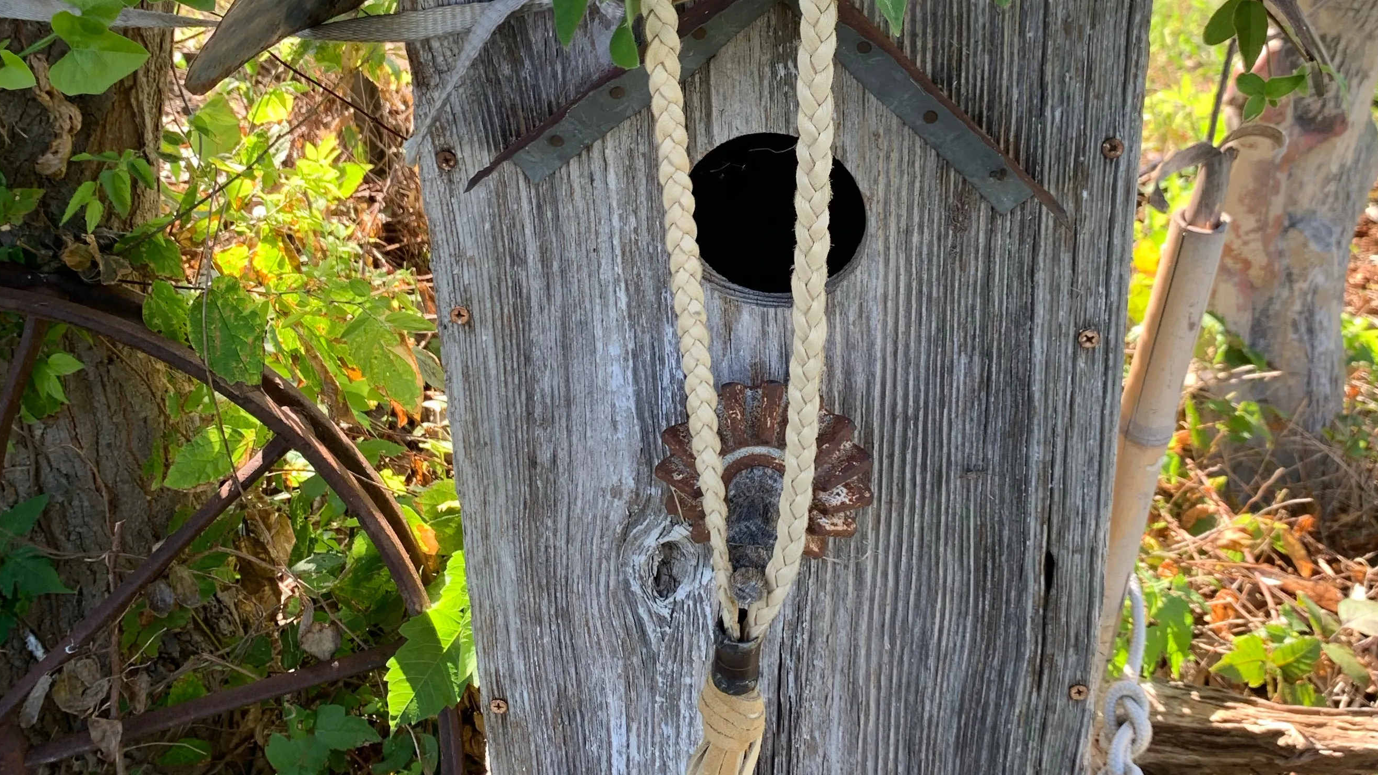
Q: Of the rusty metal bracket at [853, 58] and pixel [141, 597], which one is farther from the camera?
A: pixel [141, 597]
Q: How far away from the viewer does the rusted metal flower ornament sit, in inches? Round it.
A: 21 inches
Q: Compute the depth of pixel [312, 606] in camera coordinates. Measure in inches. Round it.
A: 30 inches
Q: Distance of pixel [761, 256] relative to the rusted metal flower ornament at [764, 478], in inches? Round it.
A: 5 inches
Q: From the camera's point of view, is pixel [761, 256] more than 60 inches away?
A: no
